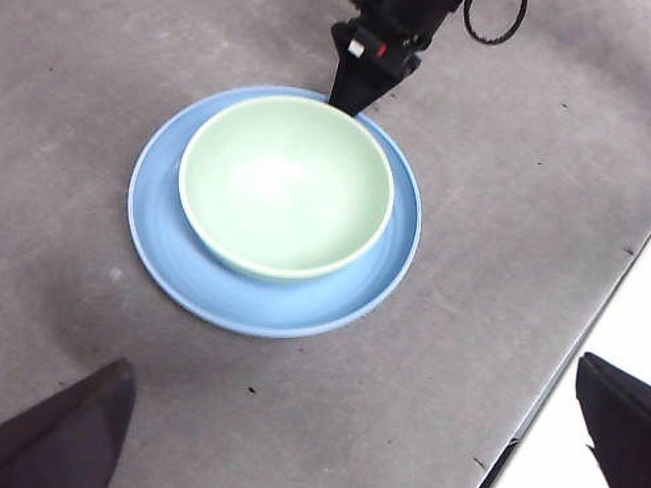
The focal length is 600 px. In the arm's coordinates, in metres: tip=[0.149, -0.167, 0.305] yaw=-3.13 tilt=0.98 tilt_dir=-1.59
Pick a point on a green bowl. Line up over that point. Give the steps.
Green bowl: at (288, 190)
Spot straight below the gripper: below the image
Gap right in the image ≈ -0.044 m
Gap up in the image ≈ 0.248 m
Image right, in the arm's axes = (cos(yaw), sin(yaw)) = (cos(-3.13), sin(-3.13)) = (-1.000, -0.012)
Image up, in the arm's axes = (-sin(yaw), cos(yaw)) = (0.012, -1.000)
Move = gap right × image right + gap up × image up = -0.044 × (-1.000, -0.012) + 0.248 × (0.012, -1.000) = (0.047, -0.247) m
Target = tip + move = (0.149, -0.167) + (0.047, -0.247) = (0.196, -0.414) m
Length of the move = √(0.047² + (-0.247)²) = 0.251 m
Lined up before moving (within 0.02 m)? 0.251 ≥ 0.02, so no
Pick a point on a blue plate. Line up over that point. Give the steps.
Blue plate: at (245, 304)
Spot straight below the gripper: below the image
Gap right in the image ≈ -0.069 m
Gap up in the image ≈ 0.154 m
Image right, in the arm's axes = (cos(yaw), sin(yaw)) = (cos(-3.13), sin(-3.13)) = (-1.000, -0.012)
Image up, in the arm's axes = (-sin(yaw), cos(yaw)) = (0.012, -1.000)
Move = gap right × image right + gap up × image up = -0.069 × (-1.000, -0.012) + 0.154 × (0.012, -1.000) = (0.071, -0.153) m
Target = tip + move = (0.149, -0.167) + (0.071, -0.153) = (0.220, -0.320) m
Length of the move = √(0.071² + (-0.153)²) = 0.169 m
Lined up before moving (within 0.02 m)? 0.169 ≥ 0.02, so no
